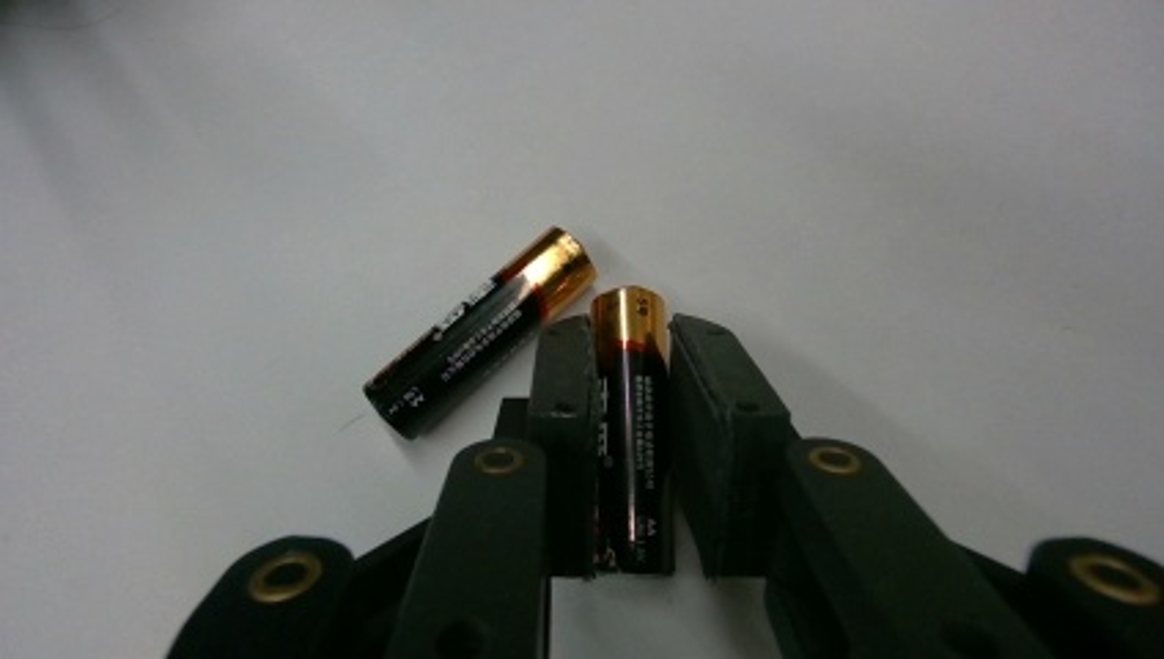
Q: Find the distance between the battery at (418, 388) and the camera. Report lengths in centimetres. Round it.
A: Around 11 cm.
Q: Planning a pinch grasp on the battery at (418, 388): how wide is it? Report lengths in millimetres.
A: Around 13 mm.
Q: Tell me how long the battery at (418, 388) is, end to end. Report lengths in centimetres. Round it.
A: Around 5 cm.
